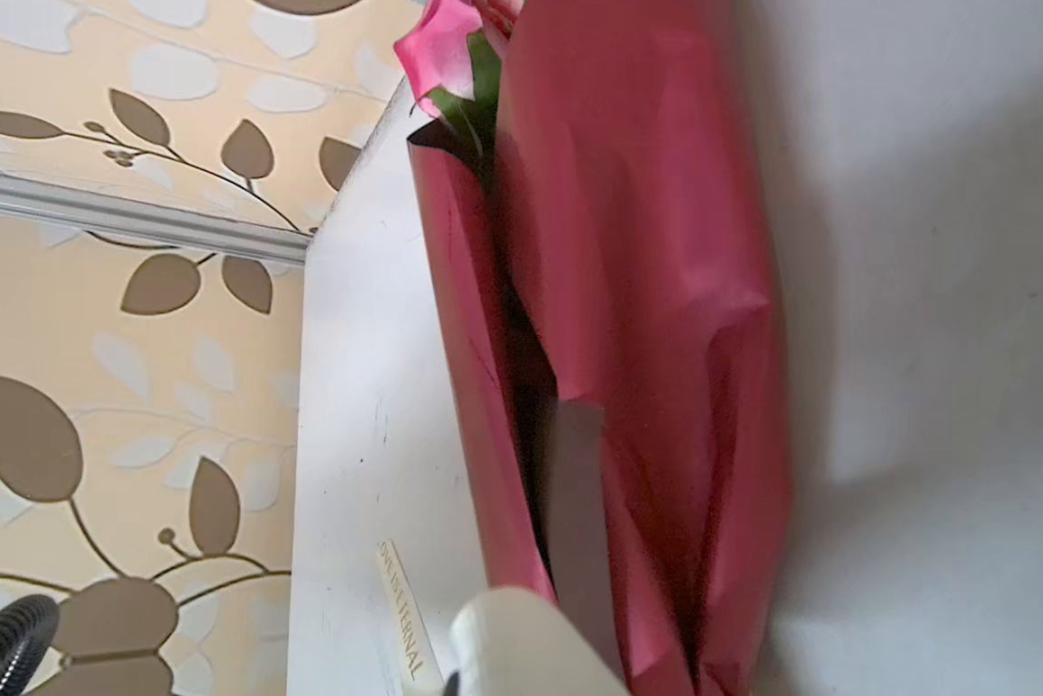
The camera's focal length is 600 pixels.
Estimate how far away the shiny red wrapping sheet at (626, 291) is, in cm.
17.4
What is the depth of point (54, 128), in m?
0.607
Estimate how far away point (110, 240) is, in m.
0.752
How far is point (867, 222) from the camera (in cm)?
14.9
